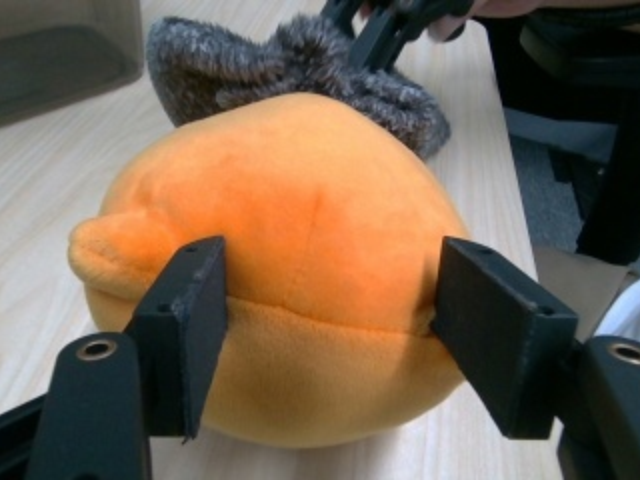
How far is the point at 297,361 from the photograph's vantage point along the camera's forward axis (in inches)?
3.63

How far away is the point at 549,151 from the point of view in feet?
4.737

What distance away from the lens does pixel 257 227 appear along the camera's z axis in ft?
0.313

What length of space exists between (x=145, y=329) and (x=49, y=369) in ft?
0.468

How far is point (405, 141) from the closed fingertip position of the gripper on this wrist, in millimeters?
80

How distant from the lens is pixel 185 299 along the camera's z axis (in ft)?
0.221

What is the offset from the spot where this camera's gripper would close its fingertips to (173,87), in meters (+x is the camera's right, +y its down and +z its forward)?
(-0.065, -0.071, 0.066)

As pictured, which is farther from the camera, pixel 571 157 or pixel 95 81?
pixel 571 157

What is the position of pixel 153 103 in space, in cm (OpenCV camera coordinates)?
(-12.0, -9.8, 30.2)

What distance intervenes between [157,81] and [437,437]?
18.7 centimetres

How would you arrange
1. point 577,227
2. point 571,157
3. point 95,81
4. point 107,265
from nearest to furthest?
point 107,265 → point 95,81 → point 577,227 → point 571,157

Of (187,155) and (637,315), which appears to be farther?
(637,315)

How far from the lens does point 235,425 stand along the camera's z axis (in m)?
0.101

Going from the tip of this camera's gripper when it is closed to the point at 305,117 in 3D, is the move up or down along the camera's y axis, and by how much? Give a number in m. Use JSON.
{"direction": "up", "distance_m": 0.039}

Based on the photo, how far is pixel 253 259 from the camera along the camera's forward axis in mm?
96

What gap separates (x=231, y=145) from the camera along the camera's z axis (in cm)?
9.9

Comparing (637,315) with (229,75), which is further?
(637,315)

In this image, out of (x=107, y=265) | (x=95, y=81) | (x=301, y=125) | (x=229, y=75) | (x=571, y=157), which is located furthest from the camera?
(x=571, y=157)

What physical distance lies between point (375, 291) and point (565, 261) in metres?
0.329

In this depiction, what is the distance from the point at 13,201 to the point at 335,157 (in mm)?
216

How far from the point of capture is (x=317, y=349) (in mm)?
92

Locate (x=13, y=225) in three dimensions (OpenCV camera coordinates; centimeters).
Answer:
(-16.2, -0.8, 21.7)

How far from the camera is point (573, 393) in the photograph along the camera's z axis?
6.7cm

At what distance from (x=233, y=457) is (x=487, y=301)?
12.4 cm

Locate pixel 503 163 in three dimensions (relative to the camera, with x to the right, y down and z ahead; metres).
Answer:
(0.122, -0.052, 0.298)

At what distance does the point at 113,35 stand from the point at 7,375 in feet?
0.749

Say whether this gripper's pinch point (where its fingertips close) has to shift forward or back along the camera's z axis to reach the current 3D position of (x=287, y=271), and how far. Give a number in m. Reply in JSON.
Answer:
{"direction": "back", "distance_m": 0.018}
